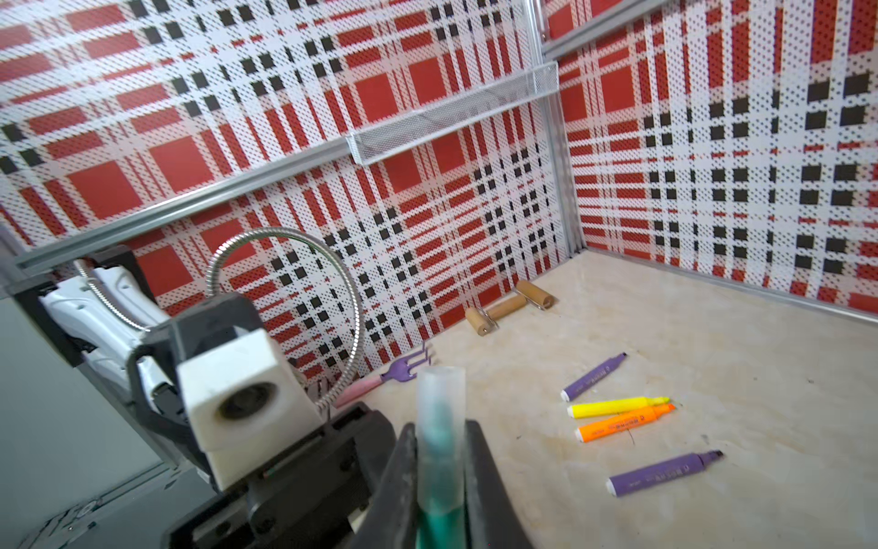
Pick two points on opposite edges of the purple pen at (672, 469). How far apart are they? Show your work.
Actual span ≈ 12.6 cm
Edges: (607, 489), (723, 454)
Apparent span = √((723 − 607)² + (489 − 454)²) = 121 px
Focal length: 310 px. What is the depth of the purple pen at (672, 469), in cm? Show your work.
Distance = focal length × actual span ÷ apparent span = 310 × 12.6 ÷ 121 = 32.3 cm
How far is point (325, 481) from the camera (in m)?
0.152
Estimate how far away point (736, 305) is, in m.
0.488
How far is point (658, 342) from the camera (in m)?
0.478
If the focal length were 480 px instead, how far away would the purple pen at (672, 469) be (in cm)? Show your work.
Distance = focal length × actual span ÷ apparent span = 480 × 12.6 ÷ 121 = 50.0 cm
